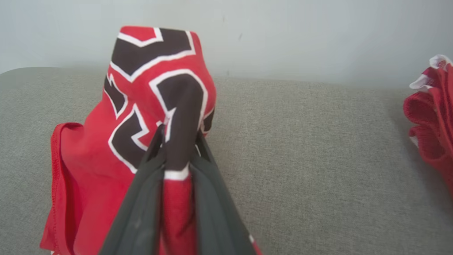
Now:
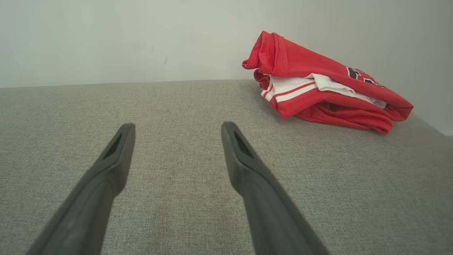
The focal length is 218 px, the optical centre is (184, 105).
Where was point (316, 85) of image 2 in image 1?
out of view
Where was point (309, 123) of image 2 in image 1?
out of view
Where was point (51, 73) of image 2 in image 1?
[90, 32]
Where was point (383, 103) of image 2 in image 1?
out of view
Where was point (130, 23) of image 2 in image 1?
out of view
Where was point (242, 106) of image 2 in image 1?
[371, 186]
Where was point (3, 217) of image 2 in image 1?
out of view
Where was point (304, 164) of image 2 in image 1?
out of view
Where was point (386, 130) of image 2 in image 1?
out of view
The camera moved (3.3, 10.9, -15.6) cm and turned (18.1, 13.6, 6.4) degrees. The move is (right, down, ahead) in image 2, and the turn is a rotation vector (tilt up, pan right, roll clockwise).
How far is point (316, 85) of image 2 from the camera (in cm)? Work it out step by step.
Same point in image 1: out of view, so can't triangulate
Depth by eye ≈ 27.8 cm
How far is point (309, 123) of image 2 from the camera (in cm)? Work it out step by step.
Same point in image 1: out of view, so can't triangulate
Depth by eye ≈ 29.3 cm
